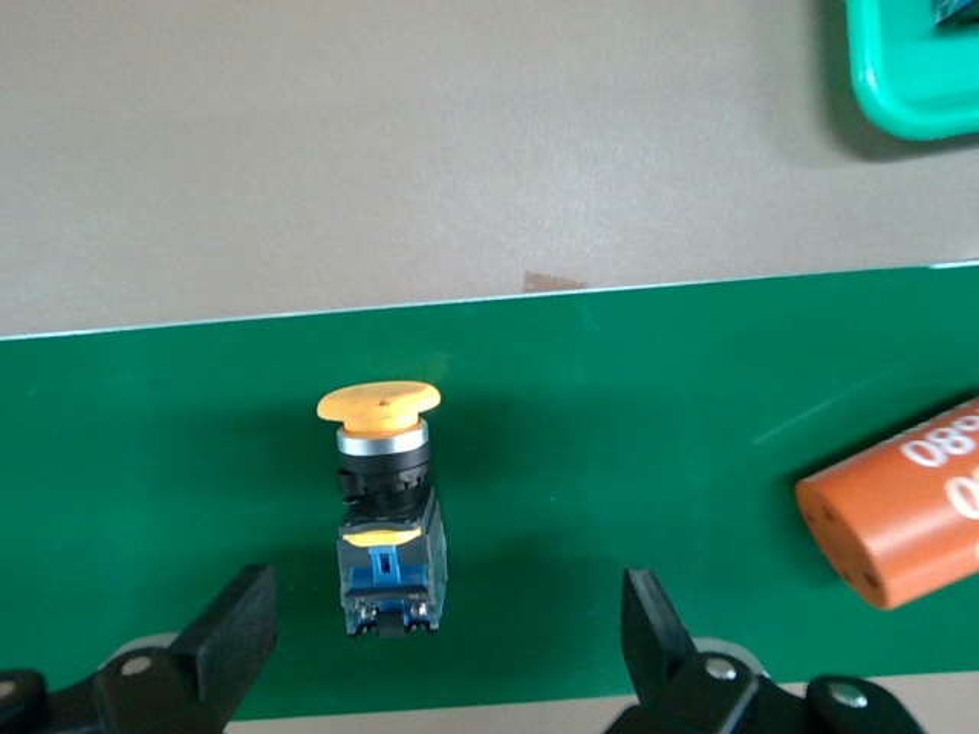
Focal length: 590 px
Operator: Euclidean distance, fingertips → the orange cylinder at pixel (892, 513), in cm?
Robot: roughly 13.5 cm
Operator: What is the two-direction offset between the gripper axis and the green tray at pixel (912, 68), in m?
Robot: You'd move 0.197 m right and 0.180 m up.
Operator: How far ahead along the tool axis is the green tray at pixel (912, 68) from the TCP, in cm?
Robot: Something like 11.5 cm.
